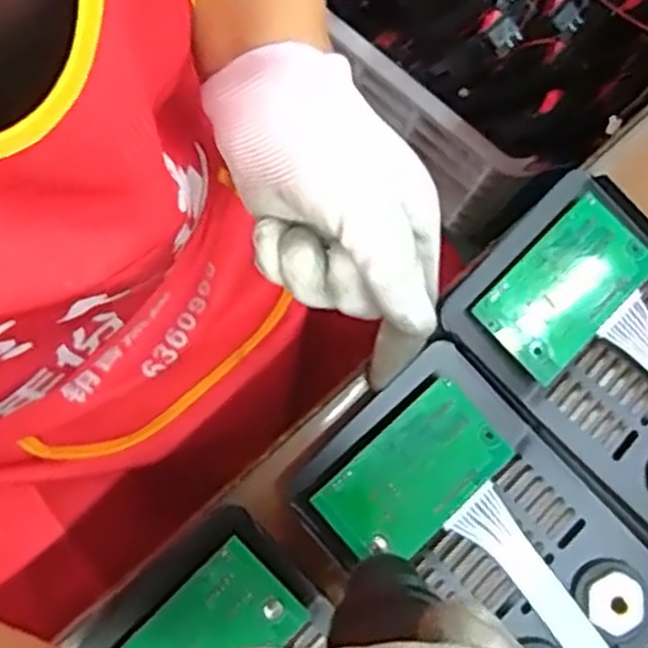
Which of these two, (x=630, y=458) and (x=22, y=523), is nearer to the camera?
(x=630, y=458)

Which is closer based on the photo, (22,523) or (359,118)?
(359,118)

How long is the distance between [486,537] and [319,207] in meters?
0.15

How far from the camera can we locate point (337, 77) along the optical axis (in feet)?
0.94

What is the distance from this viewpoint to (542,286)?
0.33 m

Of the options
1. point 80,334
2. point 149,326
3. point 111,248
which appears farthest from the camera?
point 149,326

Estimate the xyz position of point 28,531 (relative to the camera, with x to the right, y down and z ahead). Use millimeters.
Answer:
(-174, 120, 481)

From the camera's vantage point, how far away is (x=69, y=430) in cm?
47.7

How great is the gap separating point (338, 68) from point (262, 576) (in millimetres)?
197

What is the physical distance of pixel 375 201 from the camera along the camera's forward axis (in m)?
0.29

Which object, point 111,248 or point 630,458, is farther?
point 630,458

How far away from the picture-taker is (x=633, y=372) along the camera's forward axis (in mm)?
343

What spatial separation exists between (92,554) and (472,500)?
264 mm

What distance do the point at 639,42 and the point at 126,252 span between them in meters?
0.65

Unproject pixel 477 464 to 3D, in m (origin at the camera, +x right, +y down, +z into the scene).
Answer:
(0.063, 0.056, 0.324)

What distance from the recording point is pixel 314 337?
0.50m

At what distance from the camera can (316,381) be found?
0.50m

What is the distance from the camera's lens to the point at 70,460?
0.47 meters

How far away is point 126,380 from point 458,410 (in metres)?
0.24

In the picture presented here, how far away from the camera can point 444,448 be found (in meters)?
0.32

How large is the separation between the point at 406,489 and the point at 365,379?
0.175ft

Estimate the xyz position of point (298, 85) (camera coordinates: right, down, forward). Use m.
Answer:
(-0.009, -0.088, 0.278)

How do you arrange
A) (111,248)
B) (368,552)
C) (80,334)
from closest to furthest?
1. (111,248)
2. (368,552)
3. (80,334)
